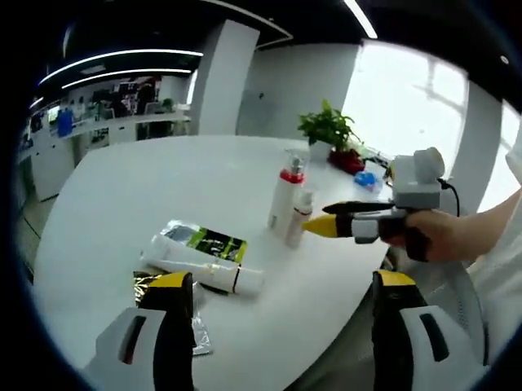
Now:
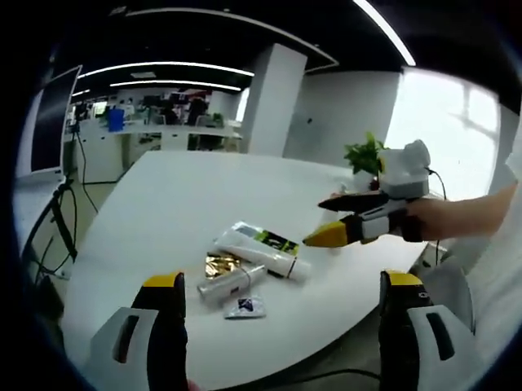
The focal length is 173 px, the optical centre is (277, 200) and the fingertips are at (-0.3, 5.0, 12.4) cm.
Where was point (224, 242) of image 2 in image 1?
[150, 255]
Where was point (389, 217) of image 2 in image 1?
[379, 222]
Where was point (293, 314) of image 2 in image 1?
[247, 345]
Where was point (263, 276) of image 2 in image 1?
[202, 296]
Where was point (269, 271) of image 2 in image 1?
[208, 288]
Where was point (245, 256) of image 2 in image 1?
[177, 270]
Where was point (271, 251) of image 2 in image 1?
[206, 260]
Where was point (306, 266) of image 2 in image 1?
[255, 276]
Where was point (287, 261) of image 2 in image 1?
[229, 271]
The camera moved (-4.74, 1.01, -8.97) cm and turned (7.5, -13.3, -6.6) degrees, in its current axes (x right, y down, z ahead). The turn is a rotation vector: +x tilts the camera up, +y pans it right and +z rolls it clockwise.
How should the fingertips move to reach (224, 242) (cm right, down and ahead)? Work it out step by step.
In image 1: (150, 255)
Lens distortion: too large to triangulate
Depth by eye ~ 31.6 cm
Right of the camera ~ -10.2 cm
Down from the camera ~ 8.0 cm
Offset = (right, down, depth) - fingertips = (-10.2, 8.0, 31.6) - (-0.3, 5.0, 12.4) = (-9.9, 3.0, 19.2) cm
Would the fingertips close on that exact spot? no
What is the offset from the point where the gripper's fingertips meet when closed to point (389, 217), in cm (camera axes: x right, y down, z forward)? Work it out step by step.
In image 1: (379, 222)
Lens distortion: too large to triangulate
Depth by eye ~ 16.6 cm
Right of the camera ~ 12.7 cm
Down from the camera ~ 1.9 cm
Offset = (right, down, depth) - fingertips = (12.7, 1.9, 16.6) - (-0.3, 5.0, 12.4) = (13.0, -3.1, 4.2) cm
Would the fingertips close on that exact spot? no
